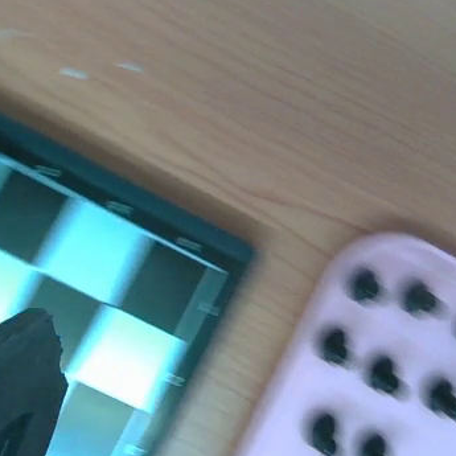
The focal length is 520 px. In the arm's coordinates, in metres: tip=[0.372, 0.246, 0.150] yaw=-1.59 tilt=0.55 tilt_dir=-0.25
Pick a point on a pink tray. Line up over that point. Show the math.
Pink tray: at (434, 448)
Spot straight below the gripper: (238, 269)
Gap right in the picture ≈ 0.092 m
Gap up in the picture ≈ -0.085 m
Picture right, in the arm's axes = (cos(yaw), sin(yaw)) = (cos(-1.59), sin(-1.59)) = (-0.019, -1.000)
Picture up, in the arm's axes = (-sin(yaw), cos(yaw)) = (1.000, -0.019)
Move = gap right * picture right + gap up * picture up = 0.092 * (-0.019, -1.000) + (-0.085) * (1.000, -0.019) = (-0.087, -0.090) m
Target = tip + move = (0.372, 0.246) + (-0.087, -0.090) = (0.285, 0.156) m
Length of the move = sqrt((-0.087)^2 + (-0.090)^2) = 0.125 m
Already lined up (within 0.02 m)? 0.125 >= 0.02, so no
